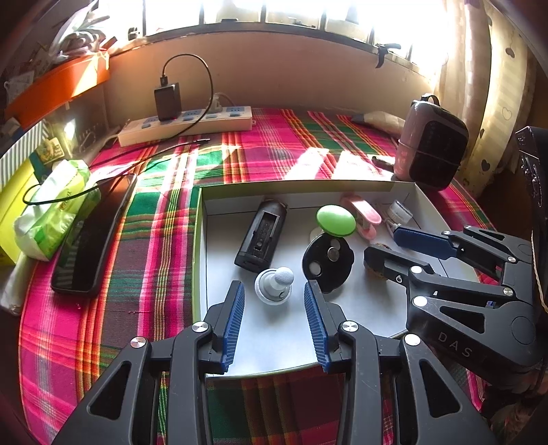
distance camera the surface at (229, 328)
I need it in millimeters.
Maybe 81mm.
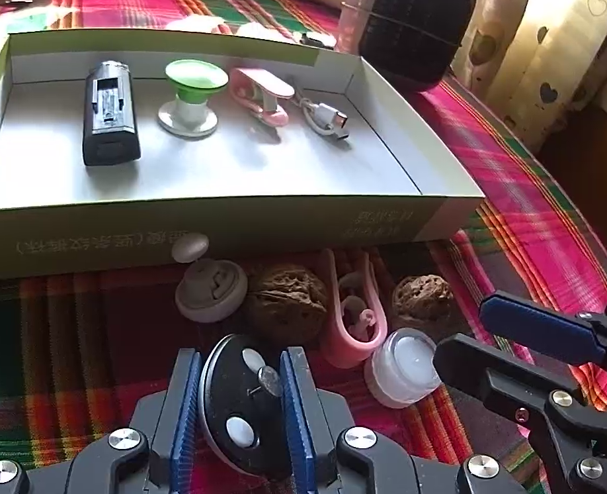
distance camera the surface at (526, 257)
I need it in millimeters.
Maybe 262mm.
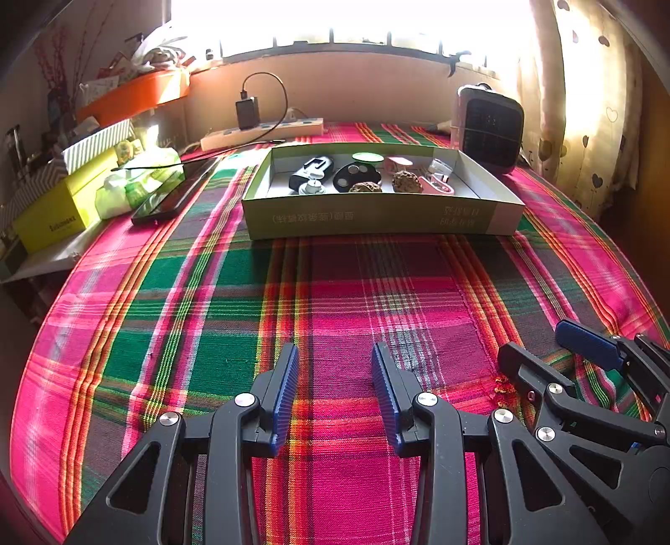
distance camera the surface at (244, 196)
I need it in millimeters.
Maybe 172mm.
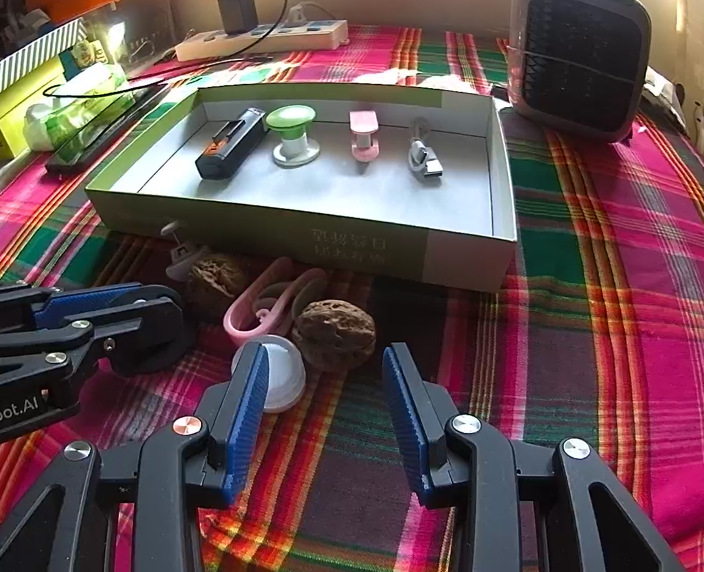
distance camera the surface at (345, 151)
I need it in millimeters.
Maybe 246mm.
